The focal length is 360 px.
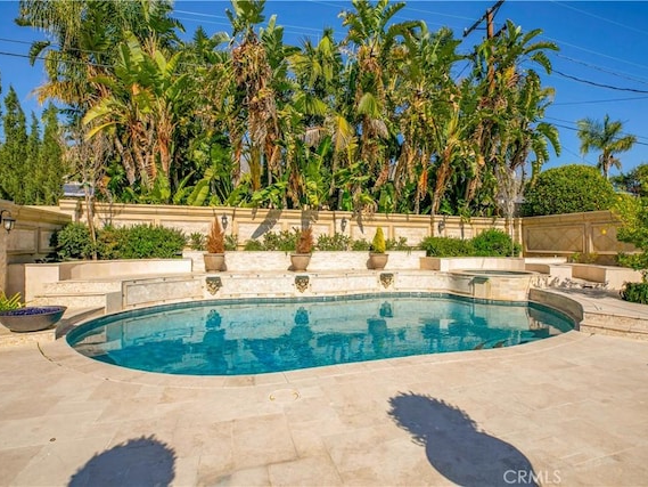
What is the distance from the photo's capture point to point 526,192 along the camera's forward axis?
1999 cm

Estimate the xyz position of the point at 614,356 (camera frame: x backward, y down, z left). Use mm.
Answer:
(-5727, 1802, -4642)

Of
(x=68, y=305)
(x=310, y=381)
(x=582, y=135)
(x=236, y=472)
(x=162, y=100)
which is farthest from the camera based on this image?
(x=582, y=135)

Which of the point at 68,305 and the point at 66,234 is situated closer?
the point at 68,305

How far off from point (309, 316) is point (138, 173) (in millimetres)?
11046

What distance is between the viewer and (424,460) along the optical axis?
9.76ft

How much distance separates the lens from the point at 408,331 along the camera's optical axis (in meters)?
8.81

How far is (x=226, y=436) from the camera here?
11.0 feet

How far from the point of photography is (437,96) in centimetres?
1716

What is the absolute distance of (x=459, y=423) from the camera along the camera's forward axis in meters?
3.56

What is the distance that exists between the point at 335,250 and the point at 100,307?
9.48 metres

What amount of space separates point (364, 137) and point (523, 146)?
27.3ft

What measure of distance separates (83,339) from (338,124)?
12.1m

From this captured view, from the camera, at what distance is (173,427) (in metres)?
3.52

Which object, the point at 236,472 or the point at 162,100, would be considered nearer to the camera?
the point at 236,472

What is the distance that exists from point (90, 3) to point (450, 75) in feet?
53.0

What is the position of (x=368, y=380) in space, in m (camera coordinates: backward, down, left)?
(-4.71, 1.78, -0.58)

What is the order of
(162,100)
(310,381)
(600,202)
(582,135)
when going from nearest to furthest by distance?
(310,381)
(162,100)
(600,202)
(582,135)

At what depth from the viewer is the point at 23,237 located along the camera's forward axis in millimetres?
9824

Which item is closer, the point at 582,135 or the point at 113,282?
the point at 113,282

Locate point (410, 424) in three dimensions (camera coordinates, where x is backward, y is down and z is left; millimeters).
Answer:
(-3565, 1783, -854)

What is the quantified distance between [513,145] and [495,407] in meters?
18.3

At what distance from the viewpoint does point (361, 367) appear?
16.9 feet
